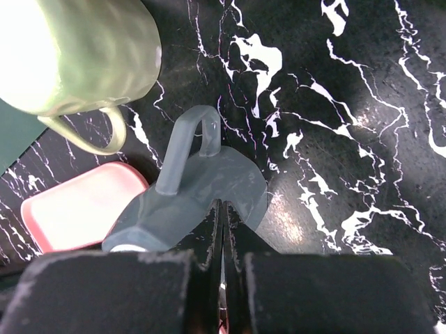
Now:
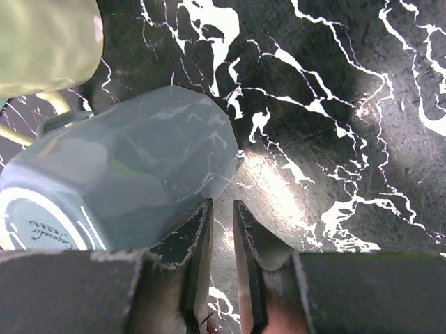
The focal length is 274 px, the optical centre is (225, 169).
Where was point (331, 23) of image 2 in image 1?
[359, 65]
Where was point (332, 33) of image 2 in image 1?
[360, 72]
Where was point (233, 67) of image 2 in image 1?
[274, 95]
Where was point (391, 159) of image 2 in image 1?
[404, 177]
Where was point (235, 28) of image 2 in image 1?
[278, 63]
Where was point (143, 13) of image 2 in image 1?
[199, 46]
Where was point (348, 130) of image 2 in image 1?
[369, 151]
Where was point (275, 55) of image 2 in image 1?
[311, 87]
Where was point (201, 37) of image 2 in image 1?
[248, 69]
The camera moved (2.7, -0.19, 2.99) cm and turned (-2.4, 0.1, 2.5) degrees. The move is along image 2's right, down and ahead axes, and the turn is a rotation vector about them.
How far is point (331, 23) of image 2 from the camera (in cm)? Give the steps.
In image 1: (359, 65)
Lens distortion: small
Without the rotation = (359, 65) rotated by (2.4, -0.1, -2.5) degrees = (356, 46)
Parallax in x = 356 − 331 = 25 px
Pixels from centre = 356 − 225 = 131 px
Depth = (focal length × move right − pixels from centre × move ahead) / parallax = (274 × 2.7 − 131 × 2.99) / 25 = (739.8 − 391.69) / 25 = 348.11 / 25 = 13.9 cm
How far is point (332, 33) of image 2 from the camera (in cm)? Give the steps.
In image 1: (360, 72)
Lens distortion: small
Without the rotation = (360, 72) rotated by (2.4, -0.1, -2.5) degrees = (357, 53)
Parallax in x = 357 − 332 = 25 px
Pixels from centre = 357 − 225 = 132 px
Depth = (focal length × move right − pixels from centre × move ahead) / parallax = (274 × 2.7 − 132 × 2.99) / 25 = (739.8 − 394.68) / 25 = 345.12 / 25 = 13.8 cm
